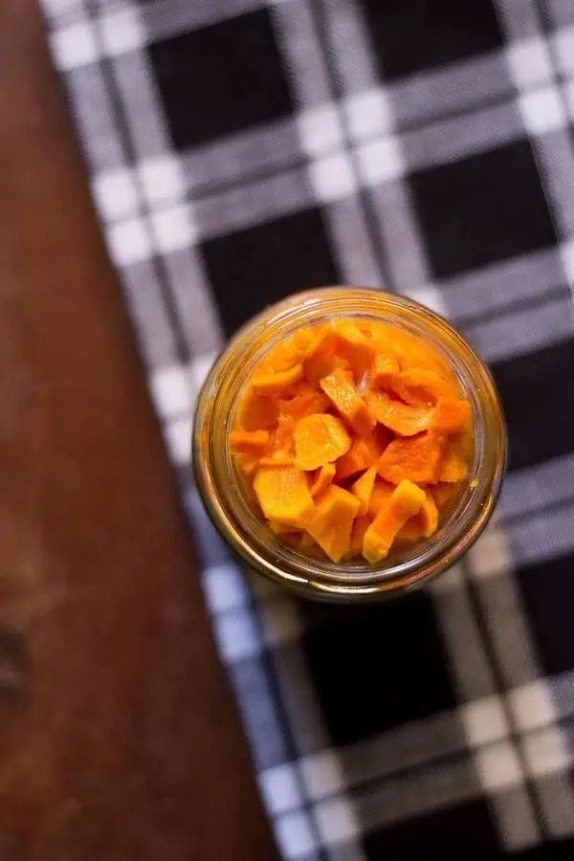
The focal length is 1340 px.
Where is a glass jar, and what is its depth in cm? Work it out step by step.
Position in the image: (233, 488)
Edge pixels: (231, 342), (457, 557)
Size in the image = √((457 - 231)² + (557 - 342)²) = 312 px
Real size ≈ 7.5 cm
Depth = focal length · real size / size in the image = 1340 · 7.5 / 312 = 32.2 cm
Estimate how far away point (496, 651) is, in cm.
36.3
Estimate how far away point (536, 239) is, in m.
0.36
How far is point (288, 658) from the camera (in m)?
0.36
